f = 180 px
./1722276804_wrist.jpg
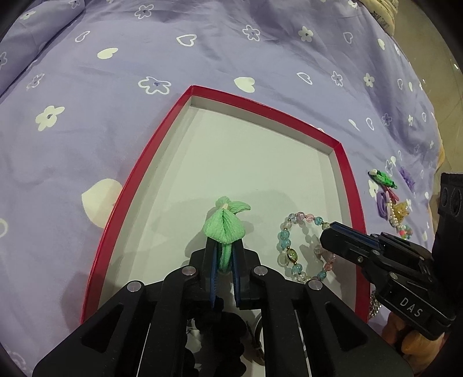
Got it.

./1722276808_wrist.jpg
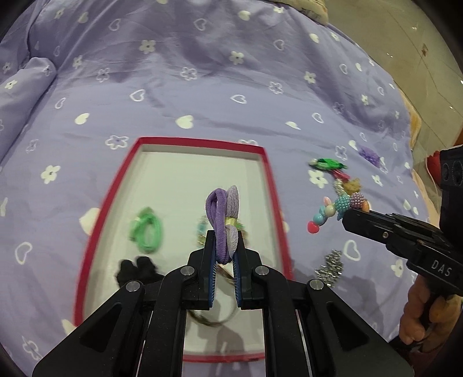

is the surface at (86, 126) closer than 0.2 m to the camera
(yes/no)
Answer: no
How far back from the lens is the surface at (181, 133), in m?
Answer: 0.326 m
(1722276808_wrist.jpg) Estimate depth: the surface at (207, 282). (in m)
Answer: 0.076 m
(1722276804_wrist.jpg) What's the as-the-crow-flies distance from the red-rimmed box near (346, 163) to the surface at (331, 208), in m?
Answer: 0.068 m
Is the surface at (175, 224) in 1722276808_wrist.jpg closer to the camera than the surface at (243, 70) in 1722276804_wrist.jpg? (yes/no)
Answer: yes
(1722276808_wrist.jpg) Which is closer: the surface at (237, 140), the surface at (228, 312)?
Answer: the surface at (228, 312)
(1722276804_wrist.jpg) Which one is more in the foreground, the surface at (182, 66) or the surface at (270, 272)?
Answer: the surface at (270, 272)
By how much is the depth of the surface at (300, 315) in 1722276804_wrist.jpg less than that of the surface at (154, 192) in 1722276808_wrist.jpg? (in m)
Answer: 0.171 m
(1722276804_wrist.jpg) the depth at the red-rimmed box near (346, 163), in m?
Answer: 0.189 m
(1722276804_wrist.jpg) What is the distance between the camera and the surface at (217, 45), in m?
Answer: 0.241 m
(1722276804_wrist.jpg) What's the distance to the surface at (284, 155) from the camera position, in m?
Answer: 0.194 m
